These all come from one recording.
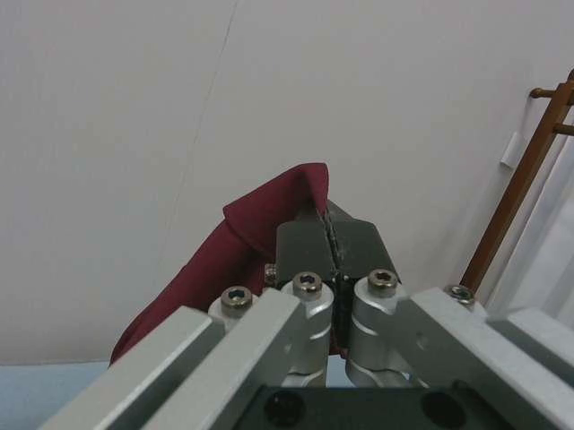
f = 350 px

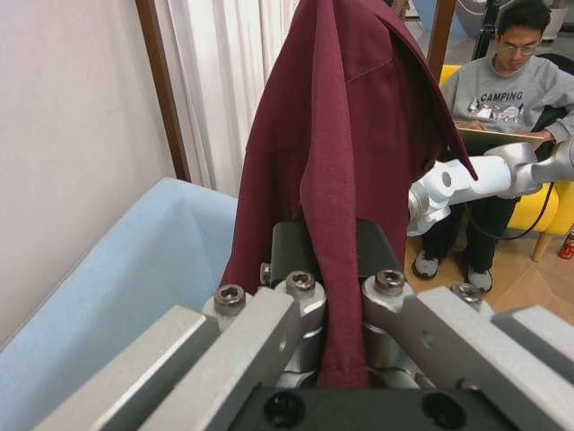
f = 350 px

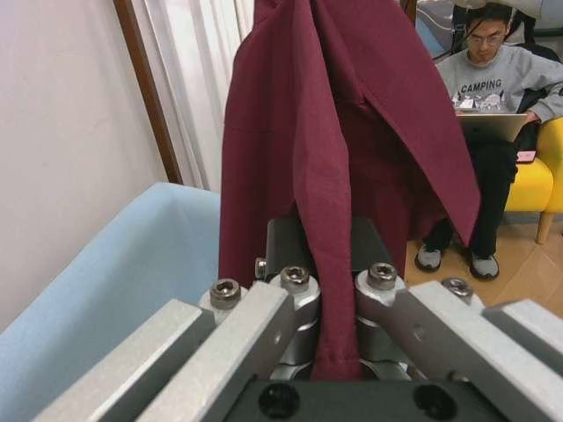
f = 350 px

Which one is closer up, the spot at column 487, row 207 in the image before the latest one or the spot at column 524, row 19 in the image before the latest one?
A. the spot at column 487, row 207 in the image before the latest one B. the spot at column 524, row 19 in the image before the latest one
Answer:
B
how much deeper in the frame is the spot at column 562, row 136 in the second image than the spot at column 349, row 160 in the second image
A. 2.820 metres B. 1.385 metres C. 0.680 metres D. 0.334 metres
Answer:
B
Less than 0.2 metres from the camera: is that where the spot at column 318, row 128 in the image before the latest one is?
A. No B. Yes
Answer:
B
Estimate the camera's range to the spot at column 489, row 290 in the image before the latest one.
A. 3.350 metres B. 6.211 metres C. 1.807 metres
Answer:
C
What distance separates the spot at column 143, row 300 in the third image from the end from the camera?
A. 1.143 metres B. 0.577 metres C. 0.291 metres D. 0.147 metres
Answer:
B
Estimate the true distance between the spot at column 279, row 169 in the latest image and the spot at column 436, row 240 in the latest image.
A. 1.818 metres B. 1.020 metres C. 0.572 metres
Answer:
A
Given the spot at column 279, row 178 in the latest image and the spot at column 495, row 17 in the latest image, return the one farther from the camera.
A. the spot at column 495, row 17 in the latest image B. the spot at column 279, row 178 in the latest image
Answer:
A
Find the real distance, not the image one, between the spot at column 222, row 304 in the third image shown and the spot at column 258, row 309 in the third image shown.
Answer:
0.019 metres.
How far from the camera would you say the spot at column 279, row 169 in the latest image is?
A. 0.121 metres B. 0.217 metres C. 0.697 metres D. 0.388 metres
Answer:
B
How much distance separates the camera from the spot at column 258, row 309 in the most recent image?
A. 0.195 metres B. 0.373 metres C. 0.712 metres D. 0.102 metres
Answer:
D
